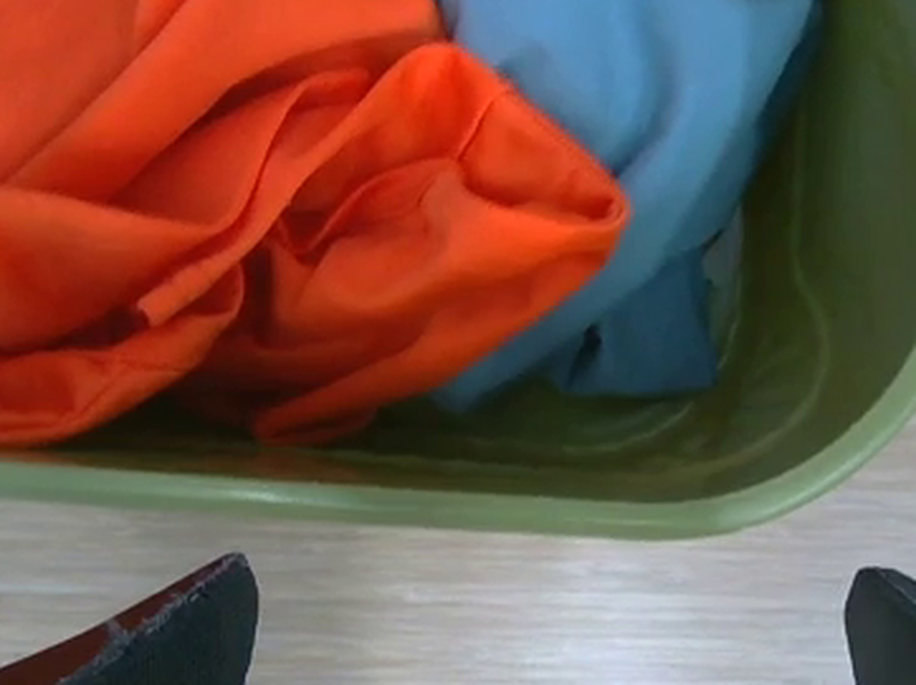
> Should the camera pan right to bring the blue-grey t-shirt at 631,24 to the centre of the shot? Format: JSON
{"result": "yes"}
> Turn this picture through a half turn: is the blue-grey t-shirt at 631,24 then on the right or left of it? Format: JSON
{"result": "left"}
